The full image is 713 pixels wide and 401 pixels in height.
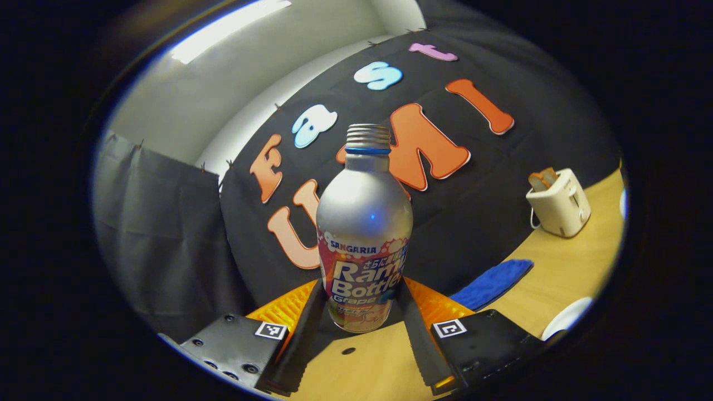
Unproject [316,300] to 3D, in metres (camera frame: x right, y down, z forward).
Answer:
(-0.028, 0.078, 0.106)

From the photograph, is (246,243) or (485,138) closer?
(485,138)

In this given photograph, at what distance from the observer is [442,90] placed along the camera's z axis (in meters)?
0.474

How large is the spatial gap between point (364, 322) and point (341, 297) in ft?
0.139

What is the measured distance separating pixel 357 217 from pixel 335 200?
0.62 inches

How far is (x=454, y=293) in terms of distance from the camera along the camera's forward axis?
382 millimetres

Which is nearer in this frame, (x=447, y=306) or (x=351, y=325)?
(x=447, y=306)

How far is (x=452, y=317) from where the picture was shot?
68 mm

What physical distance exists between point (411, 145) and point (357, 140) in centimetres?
44.0

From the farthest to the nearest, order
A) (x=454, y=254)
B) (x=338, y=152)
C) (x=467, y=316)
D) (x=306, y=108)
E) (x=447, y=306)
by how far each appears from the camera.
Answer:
(x=306, y=108) > (x=338, y=152) > (x=454, y=254) > (x=447, y=306) > (x=467, y=316)

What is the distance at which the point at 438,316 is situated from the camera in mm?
73

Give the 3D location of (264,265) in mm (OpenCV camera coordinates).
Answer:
(-354, 274, 589)

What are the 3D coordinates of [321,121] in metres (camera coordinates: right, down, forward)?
(-0.144, -0.391, 0.664)

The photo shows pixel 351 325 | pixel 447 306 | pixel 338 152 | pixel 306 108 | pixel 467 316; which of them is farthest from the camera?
pixel 306 108

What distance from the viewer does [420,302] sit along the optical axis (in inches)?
3.59

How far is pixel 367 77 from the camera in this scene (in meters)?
0.615

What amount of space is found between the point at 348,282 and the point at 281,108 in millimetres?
1172

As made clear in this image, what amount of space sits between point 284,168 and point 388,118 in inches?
18.62

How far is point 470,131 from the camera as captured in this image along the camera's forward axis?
0.428 meters

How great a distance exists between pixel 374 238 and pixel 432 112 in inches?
22.51

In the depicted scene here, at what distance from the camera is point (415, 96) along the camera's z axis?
500 mm

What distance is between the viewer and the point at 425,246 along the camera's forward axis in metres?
0.423
